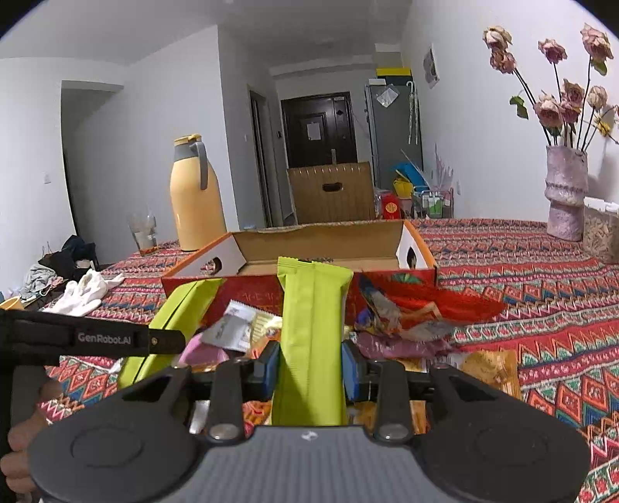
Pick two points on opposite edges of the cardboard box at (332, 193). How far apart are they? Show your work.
Real span: about 36.9 cm
Edge pixels: (293, 197), (373, 190)
Span in the image = sqrt((373 - 293)^2 + (197 - 190)^2) = 80 px
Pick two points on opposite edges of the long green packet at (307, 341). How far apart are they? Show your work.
Real span: about 2.9 cm
Edge pixels: (280, 341), (340, 343)
Span in the image = sqrt((340 - 280)^2 + (343 - 341)^2) = 60 px
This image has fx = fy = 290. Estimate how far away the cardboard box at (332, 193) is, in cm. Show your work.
Depth = focal length * real span / span in the image = 290 * 36.9 / 80 = 133.8 cm
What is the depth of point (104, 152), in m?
2.735
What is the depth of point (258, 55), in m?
3.216
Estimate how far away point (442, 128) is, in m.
1.864
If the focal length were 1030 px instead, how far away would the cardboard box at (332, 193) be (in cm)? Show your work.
Depth = focal length * real span / span in the image = 1030 * 36.9 / 80 = 475.1 cm
